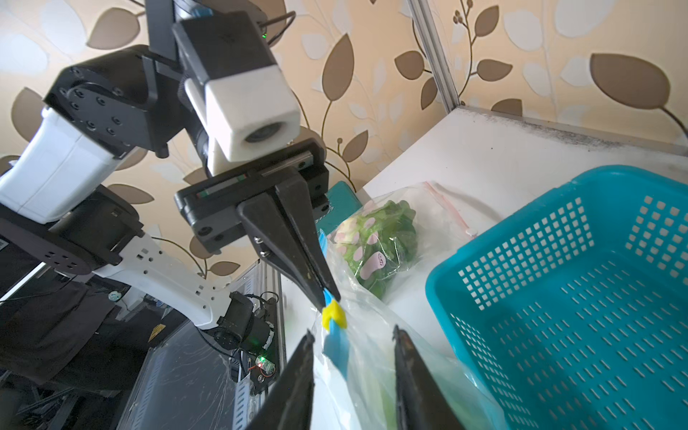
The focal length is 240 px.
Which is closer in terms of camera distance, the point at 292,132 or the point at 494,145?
the point at 292,132

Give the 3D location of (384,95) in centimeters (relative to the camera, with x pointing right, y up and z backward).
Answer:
(10.3, 31.8, -71.1)

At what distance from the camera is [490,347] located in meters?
0.314

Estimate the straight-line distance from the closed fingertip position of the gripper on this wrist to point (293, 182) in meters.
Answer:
0.108

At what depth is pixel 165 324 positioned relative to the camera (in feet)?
2.853

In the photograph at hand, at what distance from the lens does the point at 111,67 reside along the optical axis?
18.7 cm

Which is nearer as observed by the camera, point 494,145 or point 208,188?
point 208,188

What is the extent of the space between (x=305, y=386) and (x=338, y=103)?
69.1 cm

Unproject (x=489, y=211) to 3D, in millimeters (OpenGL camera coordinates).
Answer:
(259, -1, -448)

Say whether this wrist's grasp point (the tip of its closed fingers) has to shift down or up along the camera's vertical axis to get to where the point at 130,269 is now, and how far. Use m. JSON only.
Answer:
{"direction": "down", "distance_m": 0.031}

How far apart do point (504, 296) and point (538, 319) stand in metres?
0.042

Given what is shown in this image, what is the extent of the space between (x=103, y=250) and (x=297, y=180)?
0.349m

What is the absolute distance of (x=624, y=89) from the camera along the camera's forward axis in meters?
0.371

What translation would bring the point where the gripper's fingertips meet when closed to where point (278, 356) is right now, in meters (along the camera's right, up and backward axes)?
(-0.152, -0.241, -0.420)

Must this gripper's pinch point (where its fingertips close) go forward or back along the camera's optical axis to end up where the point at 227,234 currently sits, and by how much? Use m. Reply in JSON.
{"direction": "forward", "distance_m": 0.074}

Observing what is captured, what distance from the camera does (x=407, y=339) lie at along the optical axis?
8.5cm

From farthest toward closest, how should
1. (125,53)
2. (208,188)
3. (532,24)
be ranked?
(532,24) → (125,53) → (208,188)

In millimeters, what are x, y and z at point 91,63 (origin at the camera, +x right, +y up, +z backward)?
(-199, 106, -185)

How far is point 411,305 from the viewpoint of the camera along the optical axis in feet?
1.383

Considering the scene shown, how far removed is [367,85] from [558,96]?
1.428 ft

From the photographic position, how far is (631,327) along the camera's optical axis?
0.854 feet

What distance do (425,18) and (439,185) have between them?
0.421 meters

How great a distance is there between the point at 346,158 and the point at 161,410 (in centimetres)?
81.4

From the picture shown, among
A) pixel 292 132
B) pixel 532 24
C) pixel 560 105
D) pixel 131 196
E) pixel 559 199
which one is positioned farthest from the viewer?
pixel 131 196

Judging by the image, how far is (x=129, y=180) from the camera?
61.8 cm

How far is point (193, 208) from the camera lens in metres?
0.148
